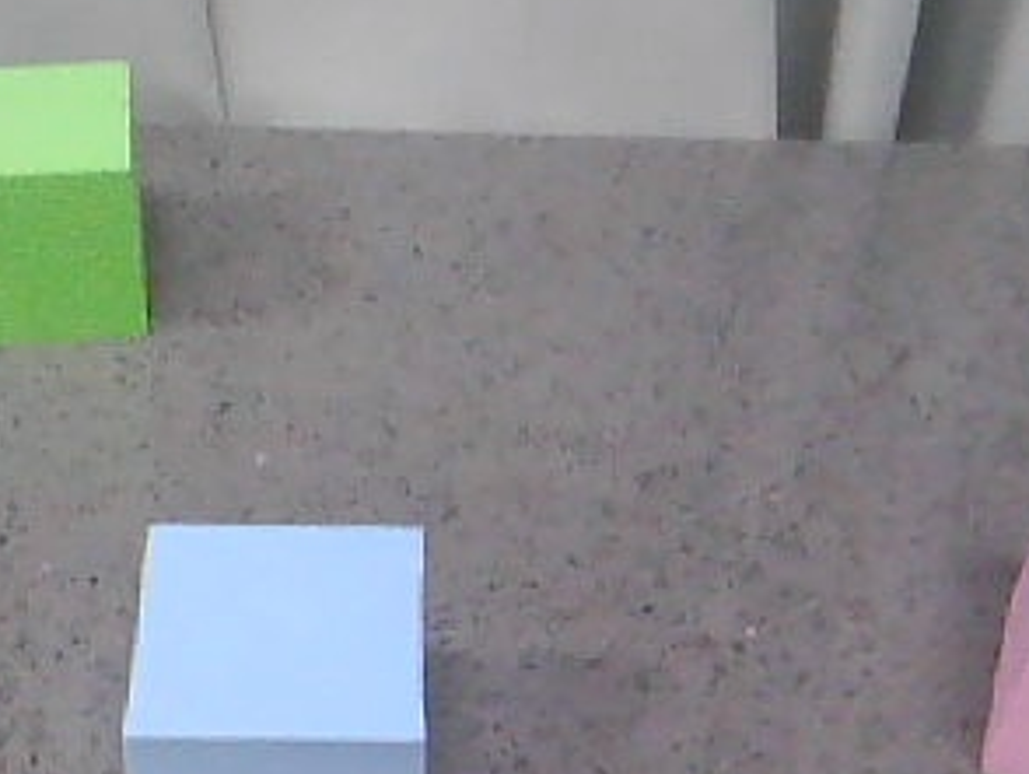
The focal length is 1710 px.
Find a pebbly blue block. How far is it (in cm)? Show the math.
Location: (274, 705)
Edges: (127, 719), (421, 719)
Span in pixels = 421 - 127 = 294 px
True span: about 5.7 cm
Depth = focal length * true span / span in pixels = 1710 * 5.7 / 294 = 33.2 cm
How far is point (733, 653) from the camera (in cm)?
42.9
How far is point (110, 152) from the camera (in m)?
0.49
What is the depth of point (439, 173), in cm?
59.2
